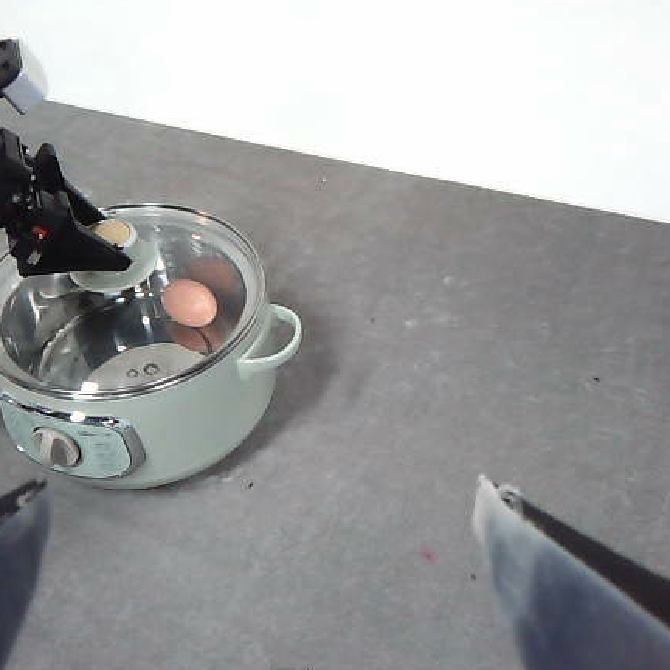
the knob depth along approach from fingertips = 360 mm
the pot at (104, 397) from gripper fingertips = 389 mm
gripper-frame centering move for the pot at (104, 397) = Left by 123 mm / down by 132 mm
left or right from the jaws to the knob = Left
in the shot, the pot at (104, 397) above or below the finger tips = Above
